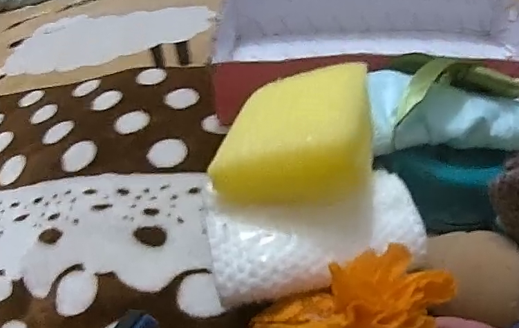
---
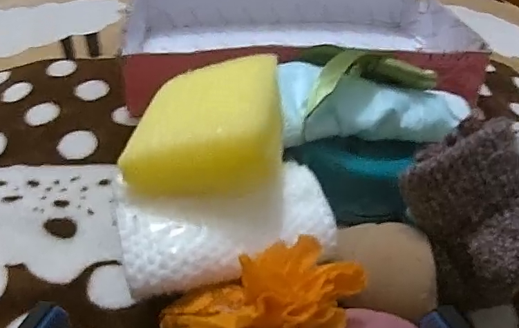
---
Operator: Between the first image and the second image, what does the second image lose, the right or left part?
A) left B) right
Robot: A
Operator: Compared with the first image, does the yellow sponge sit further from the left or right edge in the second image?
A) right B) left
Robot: A
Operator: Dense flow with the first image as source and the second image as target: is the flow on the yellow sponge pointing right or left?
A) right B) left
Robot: B
